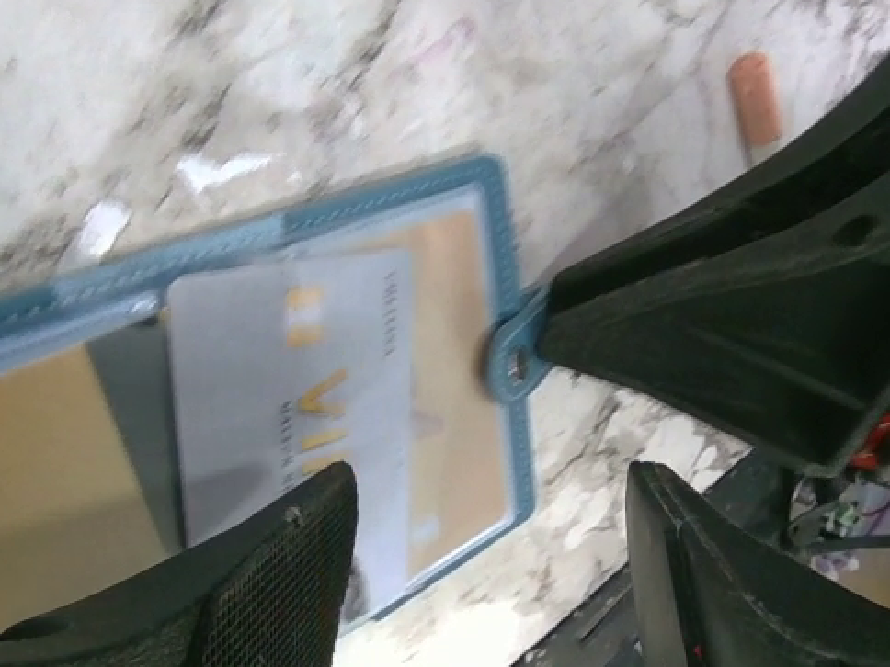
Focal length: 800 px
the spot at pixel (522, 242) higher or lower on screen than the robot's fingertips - Higher
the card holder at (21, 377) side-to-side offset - Left 7 cm
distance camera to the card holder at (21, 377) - 13 cm
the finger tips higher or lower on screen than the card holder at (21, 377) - Lower
